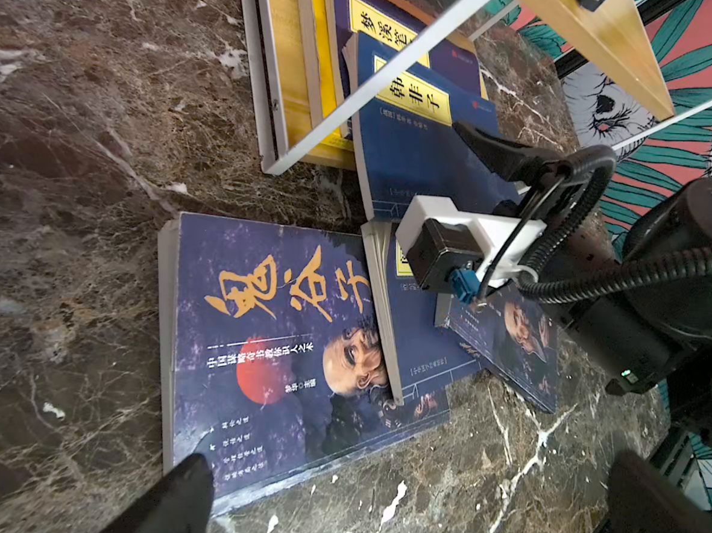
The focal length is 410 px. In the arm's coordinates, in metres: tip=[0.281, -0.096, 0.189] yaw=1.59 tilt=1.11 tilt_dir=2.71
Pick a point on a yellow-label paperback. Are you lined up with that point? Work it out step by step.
Yellow-label paperback: pixel (404, 168)
Spot straight below the gripper: (175, 471)
Offset right in the image ≈ 0.096 m
Offset up in the image ≈ 0.188 m
Image right, in the arm's axes = (cos(yaw), sin(yaw)) = (cos(1.59), sin(1.59)) = (-0.019, 1.000)
Image up, in the arm's axes = (-sin(yaw), cos(yaw)) = (-1.000, -0.019)
Move = offset right × image right + offset up × image up = 0.096 × (-0.019, 1.000) + 0.188 × (-1.000, -0.019) = (-0.190, 0.092) m
Target = tip + move = (0.281, -0.096) + (-0.190, 0.092) = (0.091, -0.004) m
Length of the move = √((-0.190)² + 0.092²) = 0.211 m
Lined up (within 0.02 m)? 0.211 ≥ 0.02, so no
